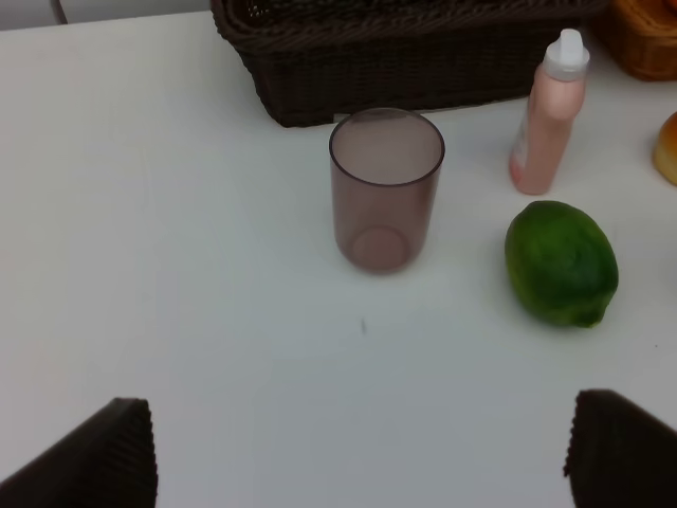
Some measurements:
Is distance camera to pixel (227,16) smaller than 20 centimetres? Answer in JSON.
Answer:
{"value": false}
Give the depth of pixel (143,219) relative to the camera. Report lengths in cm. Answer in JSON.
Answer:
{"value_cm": 50.1}
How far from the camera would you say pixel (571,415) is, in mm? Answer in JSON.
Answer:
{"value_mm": 396}
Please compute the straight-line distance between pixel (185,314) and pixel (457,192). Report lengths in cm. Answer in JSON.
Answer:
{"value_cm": 23.3}
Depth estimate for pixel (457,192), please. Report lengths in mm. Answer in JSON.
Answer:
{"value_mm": 518}
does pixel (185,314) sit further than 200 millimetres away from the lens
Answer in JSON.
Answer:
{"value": true}
